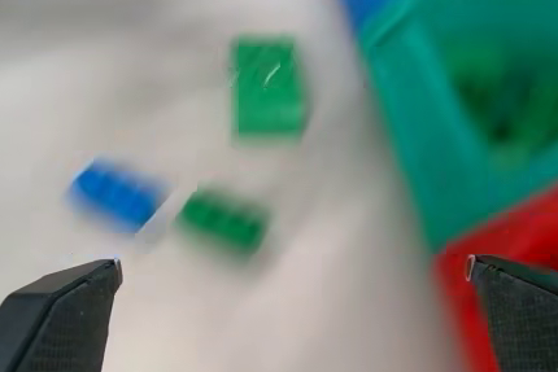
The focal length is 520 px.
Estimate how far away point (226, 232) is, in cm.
19.7
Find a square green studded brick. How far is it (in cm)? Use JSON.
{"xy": [267, 81], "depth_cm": 23.8}
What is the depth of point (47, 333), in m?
0.069
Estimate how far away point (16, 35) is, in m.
0.270
